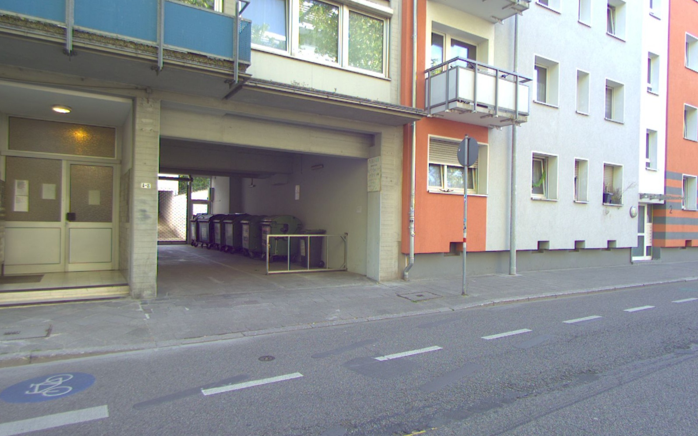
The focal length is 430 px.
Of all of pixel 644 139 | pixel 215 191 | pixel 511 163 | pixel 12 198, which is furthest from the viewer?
pixel 215 191

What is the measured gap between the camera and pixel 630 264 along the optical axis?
14.7 meters

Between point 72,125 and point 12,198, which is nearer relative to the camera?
point 12,198

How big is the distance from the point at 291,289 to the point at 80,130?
5.54 metres

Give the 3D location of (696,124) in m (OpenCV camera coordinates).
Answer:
(14.64, -3.79, 18.81)

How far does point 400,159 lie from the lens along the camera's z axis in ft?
34.0

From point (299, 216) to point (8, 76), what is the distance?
8.62m

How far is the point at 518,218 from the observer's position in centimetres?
1258

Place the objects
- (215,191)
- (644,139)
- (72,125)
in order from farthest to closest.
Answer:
(215,191), (644,139), (72,125)

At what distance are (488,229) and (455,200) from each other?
57.7 inches

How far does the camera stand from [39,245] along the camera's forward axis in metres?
8.57

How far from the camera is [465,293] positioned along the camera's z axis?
879 centimetres

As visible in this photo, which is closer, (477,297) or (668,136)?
(477,297)

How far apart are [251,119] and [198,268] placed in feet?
12.9

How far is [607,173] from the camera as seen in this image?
15623mm

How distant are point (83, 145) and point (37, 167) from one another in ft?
3.12

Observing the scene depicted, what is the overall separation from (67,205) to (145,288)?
3.10m

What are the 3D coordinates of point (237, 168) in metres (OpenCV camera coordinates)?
(-3.76, -1.60, 14.35)

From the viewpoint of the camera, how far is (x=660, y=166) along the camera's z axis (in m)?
17.2

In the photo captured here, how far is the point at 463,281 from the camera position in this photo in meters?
10.2

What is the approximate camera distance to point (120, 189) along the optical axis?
933 centimetres

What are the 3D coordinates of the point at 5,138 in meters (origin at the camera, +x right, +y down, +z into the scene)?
(-6.78, -1.50, 8.24)

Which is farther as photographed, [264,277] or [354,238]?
[354,238]
